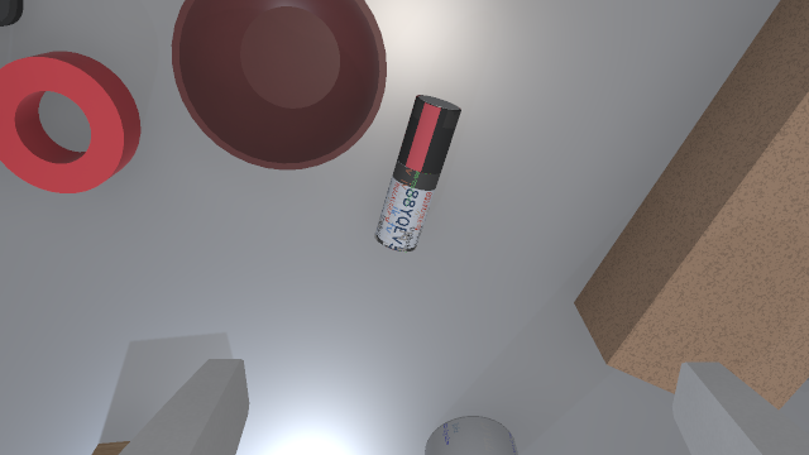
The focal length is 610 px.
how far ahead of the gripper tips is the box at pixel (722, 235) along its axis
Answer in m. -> Approximately 0.118 m.
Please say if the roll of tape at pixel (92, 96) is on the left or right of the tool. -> Easy: left.
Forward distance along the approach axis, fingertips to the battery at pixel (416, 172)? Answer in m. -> Around 0.151 m to go.
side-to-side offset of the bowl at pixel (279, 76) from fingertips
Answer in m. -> I'd say 0.070 m left.
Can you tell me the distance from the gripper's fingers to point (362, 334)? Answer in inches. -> Approximately 7.9 in.
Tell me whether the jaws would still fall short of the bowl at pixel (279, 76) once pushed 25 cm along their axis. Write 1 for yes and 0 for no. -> 0
